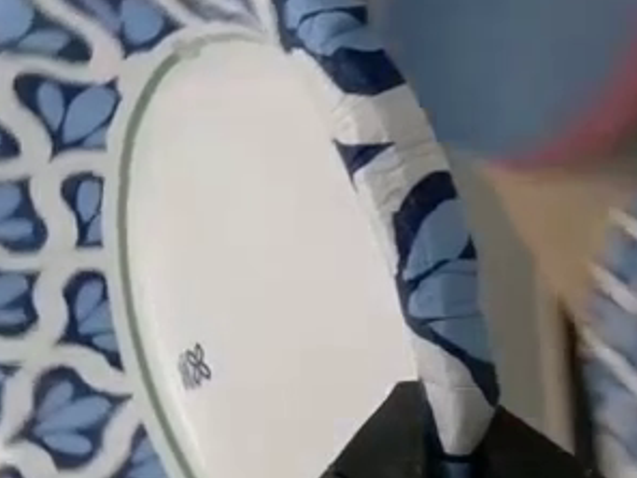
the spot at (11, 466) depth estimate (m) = 0.191
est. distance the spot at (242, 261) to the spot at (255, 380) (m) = 0.029
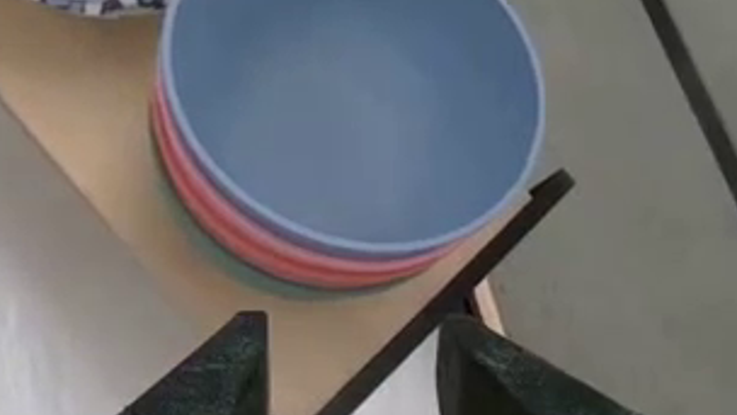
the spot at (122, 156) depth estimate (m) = 0.383
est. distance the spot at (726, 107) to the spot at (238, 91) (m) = 1.980
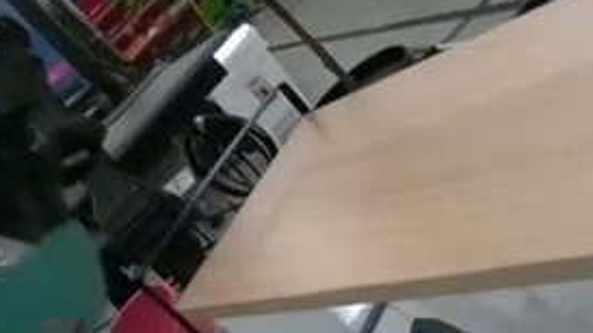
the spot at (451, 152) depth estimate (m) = 0.362
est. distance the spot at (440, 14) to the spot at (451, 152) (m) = 3.549
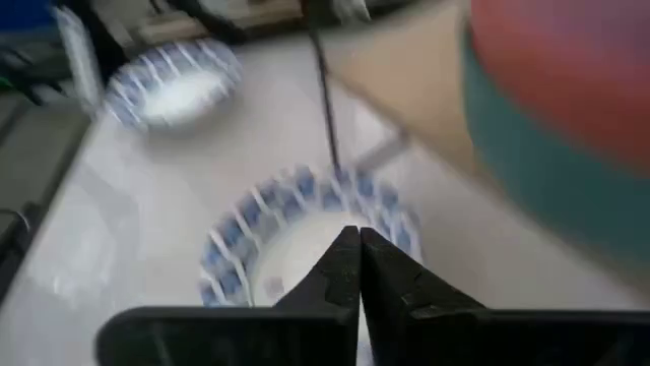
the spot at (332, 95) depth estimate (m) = 0.464
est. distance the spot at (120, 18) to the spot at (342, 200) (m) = 0.621
